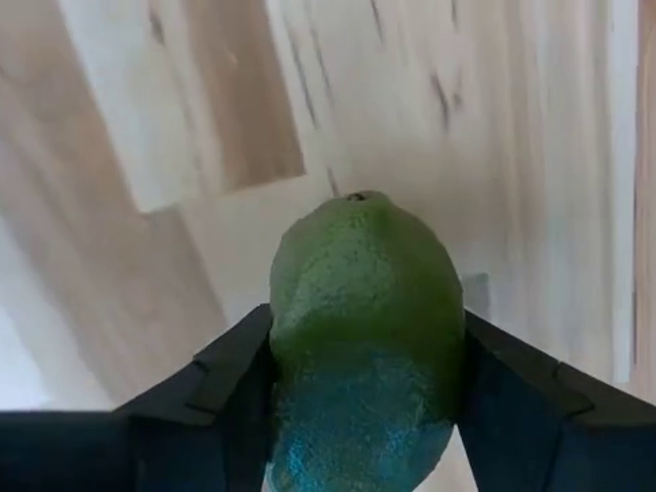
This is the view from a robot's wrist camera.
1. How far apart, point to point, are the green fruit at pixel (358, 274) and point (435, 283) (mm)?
15mm
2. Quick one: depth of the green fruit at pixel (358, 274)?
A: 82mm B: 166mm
A
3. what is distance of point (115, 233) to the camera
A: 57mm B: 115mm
B
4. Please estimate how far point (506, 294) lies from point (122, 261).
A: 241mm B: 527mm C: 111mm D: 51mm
C
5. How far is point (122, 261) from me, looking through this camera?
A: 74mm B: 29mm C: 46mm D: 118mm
D
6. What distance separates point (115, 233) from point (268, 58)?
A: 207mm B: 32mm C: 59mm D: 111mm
C
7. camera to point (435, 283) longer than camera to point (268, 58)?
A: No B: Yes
A
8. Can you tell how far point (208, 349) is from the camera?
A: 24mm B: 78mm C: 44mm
B
